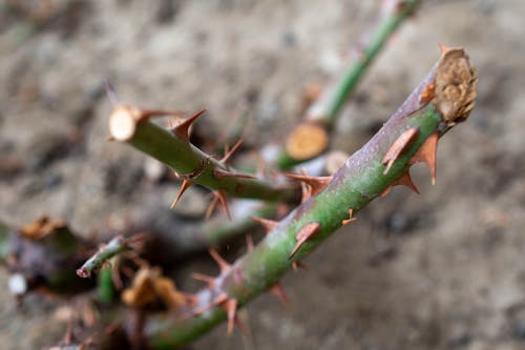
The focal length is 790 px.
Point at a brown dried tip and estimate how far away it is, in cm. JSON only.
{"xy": [455, 85], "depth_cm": 15.6}
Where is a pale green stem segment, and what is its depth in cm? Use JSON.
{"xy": [284, 239], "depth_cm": 19.3}
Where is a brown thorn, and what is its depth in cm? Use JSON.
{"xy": [427, 155], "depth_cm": 15.9}
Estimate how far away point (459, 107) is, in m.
0.156
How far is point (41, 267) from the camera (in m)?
0.236
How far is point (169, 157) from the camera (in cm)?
16.1
